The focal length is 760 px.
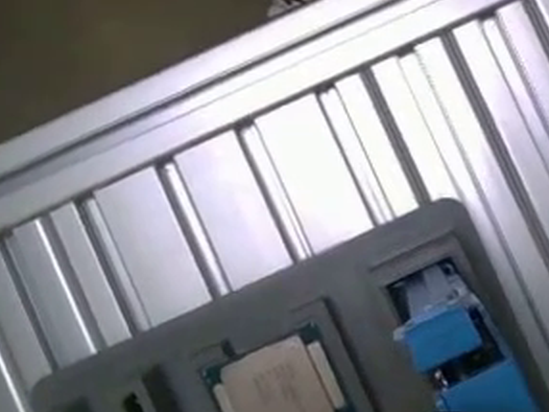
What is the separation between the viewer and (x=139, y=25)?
1.200 meters

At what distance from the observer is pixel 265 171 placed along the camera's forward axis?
34.2 centimetres

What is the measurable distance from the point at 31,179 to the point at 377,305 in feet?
0.541

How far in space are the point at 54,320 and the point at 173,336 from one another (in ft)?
0.184

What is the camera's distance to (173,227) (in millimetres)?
349

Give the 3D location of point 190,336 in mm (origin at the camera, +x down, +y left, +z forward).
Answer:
(56, 34, 341)

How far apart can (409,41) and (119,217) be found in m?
0.151

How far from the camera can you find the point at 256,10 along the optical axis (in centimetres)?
116.4

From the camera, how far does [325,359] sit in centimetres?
31.7

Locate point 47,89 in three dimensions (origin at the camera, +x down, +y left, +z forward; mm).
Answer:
(-183, 346, 1228)

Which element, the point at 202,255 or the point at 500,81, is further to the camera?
the point at 202,255

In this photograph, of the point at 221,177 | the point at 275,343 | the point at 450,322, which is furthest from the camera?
the point at 221,177

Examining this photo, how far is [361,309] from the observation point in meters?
0.325

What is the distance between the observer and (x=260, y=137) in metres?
0.342

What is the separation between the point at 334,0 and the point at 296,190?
0.087m

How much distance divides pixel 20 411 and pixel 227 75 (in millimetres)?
174

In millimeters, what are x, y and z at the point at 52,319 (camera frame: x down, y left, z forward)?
(49, 96, 359)

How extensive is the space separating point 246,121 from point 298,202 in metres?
0.043

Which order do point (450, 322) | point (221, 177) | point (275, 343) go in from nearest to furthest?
point (450, 322)
point (275, 343)
point (221, 177)

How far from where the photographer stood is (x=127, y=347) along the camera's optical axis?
0.347m

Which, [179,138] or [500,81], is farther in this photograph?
[179,138]

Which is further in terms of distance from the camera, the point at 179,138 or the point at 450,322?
the point at 179,138

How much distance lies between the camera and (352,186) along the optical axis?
33.5 cm
